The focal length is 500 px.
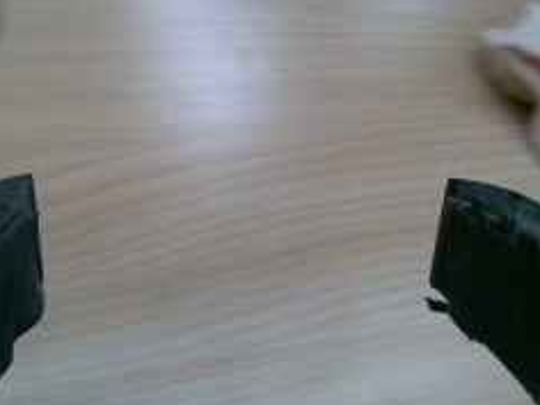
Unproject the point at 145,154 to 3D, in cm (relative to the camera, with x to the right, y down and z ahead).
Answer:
(-4.7, -1.8, 18.3)

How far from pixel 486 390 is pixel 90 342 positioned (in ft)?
0.36

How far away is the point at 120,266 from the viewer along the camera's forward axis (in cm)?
14.9

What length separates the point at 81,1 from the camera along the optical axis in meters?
0.25

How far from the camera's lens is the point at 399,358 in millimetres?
149

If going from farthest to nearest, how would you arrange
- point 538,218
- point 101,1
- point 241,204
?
point 101,1 → point 241,204 → point 538,218

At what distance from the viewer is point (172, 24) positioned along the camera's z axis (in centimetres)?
24.7

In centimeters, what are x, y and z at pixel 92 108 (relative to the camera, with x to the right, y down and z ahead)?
(-7.2, -3.8, 19.4)

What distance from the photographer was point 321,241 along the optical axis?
17.1 cm

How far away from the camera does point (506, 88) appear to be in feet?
0.81

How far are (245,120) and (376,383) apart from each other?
0.369 feet

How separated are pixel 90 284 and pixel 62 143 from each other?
65mm

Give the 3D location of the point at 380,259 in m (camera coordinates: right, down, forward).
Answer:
(0.035, 0.019, 0.171)

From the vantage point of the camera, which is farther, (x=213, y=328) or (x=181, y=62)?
(x=181, y=62)

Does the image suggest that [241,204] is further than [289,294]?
Yes

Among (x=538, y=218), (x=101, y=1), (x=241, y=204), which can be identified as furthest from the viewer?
(x=101, y=1)

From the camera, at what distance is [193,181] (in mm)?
178

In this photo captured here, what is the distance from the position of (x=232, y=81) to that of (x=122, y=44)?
5.7 cm

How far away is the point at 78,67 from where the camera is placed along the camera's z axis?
0.21 meters

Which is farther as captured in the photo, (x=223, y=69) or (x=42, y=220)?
(x=223, y=69)

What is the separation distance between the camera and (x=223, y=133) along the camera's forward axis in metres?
0.20

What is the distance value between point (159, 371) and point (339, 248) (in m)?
0.07

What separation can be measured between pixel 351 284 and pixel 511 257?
0.08 meters
